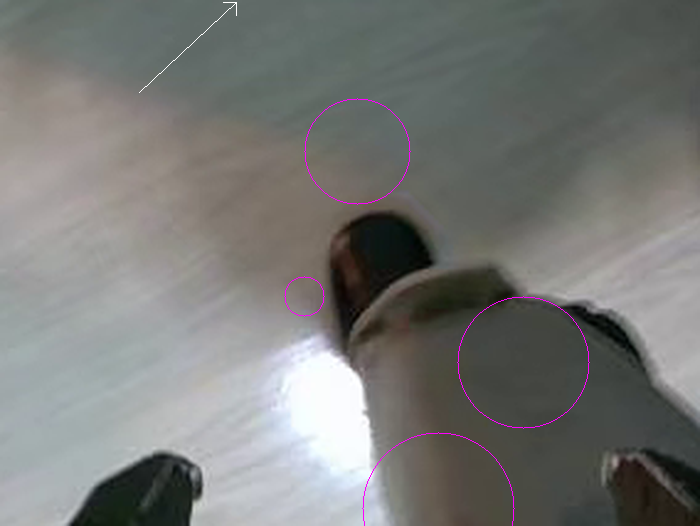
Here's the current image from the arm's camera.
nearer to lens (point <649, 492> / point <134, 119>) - point <649, 492>
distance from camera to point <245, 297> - 620 millimetres
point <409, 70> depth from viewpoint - 608 millimetres
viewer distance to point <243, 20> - 600 millimetres
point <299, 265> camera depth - 618 millimetres
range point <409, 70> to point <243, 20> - 101 millimetres
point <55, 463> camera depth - 624 millimetres
